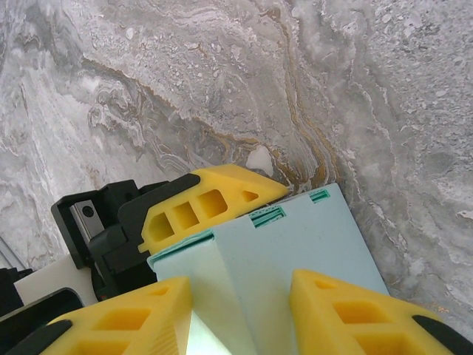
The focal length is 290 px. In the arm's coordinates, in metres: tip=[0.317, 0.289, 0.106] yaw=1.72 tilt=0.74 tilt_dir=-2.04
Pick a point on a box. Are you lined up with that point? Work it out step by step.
Box: at (310, 237)
Where the gripper would land if it went straight down: (240, 287)
Offset right in the image ≈ 0.005 m
Offset up in the image ≈ 0.009 m
Image right, in the arm's axes = (cos(yaw), sin(yaw)) = (cos(1.72), sin(1.72)) = (-0.149, 0.989)
Image up, in the arm's axes = (-sin(yaw), cos(yaw)) = (-0.989, -0.149)
Move = offset right × image right + offset up × image up = 0.005 × (-0.149, 0.989) + 0.009 × (-0.989, -0.149) = (-0.010, 0.004) m
Goal = tip + move = (0.317, 0.289) + (-0.010, 0.004) = (0.307, 0.293) m
Length of the move = √((-0.010)² + 0.004²) = 0.011 m
Lined up (within 0.02 m)? 0.011 < 0.02, so yes
